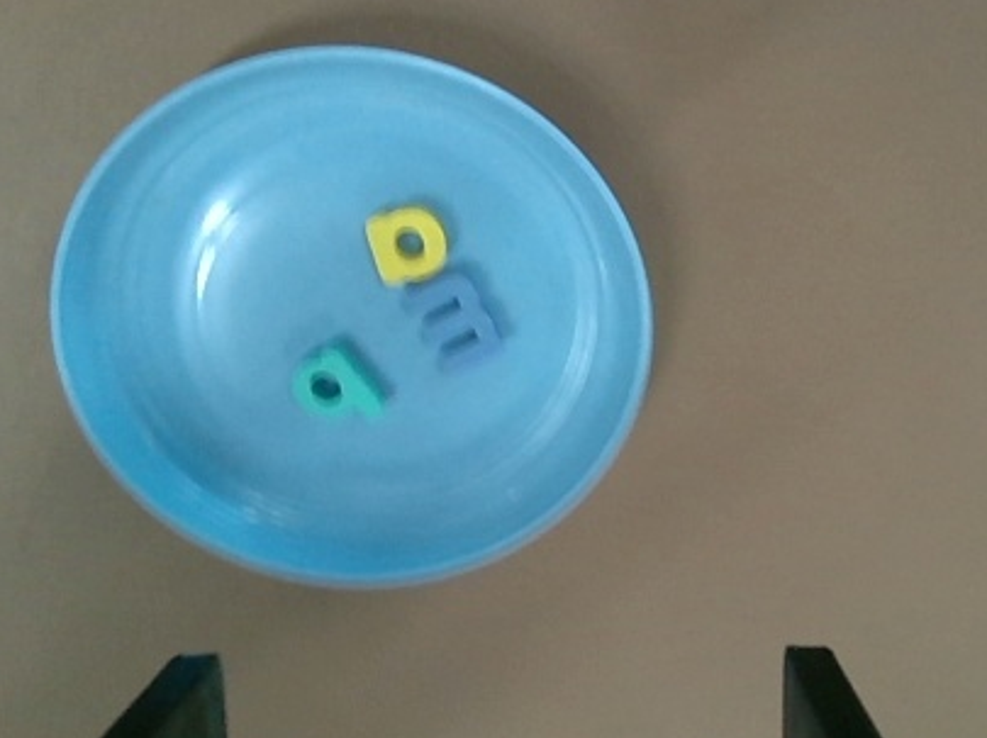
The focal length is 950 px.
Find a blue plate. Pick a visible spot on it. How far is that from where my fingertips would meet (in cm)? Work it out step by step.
Where the fingertips would meet: at (508, 667), depth: about 16.4 cm
Blue plate: at (335, 420), depth: about 35.1 cm
Forward = object depth - fingertip depth = 35.1 - 16.4 = 18.7 cm
Right of the fingertips: about -7.6 cm
Down from the fingertips: about -2.1 cm
Straight-line distance = sqrt(forward^2 + right^2 + down^2) = sqrt(18.7^2 + (-7.6)^2 + (-2.1)^2) = 20.3 cm
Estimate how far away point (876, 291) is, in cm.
36.3
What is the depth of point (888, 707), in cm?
45.5
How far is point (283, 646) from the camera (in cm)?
39.8
